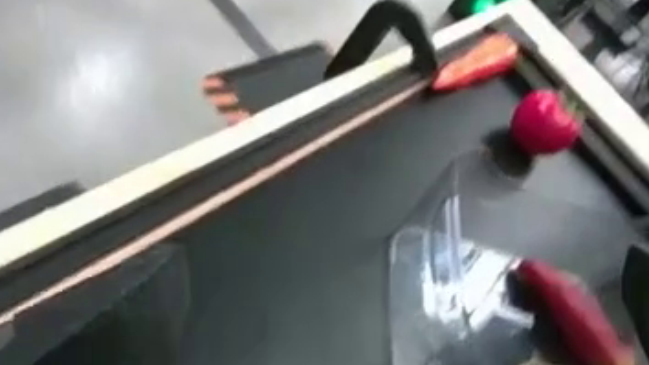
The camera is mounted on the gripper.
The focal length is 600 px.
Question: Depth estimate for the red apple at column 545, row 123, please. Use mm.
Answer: 607

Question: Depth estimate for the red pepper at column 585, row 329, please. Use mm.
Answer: 500

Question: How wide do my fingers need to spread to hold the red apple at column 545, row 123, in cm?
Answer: 6.7

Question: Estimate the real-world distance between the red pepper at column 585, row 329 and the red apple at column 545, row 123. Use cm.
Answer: 21.1

